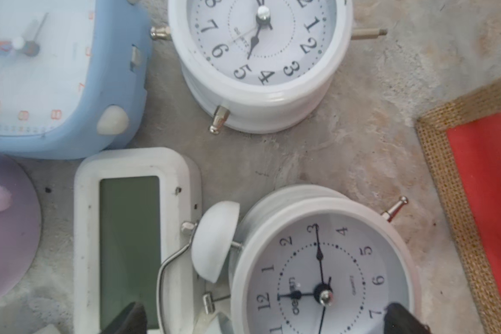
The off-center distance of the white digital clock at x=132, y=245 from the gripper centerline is 63 millimetres to the left.
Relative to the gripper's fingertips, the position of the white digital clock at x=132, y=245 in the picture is higher.
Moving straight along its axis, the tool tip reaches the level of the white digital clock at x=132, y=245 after 37 millimetres.
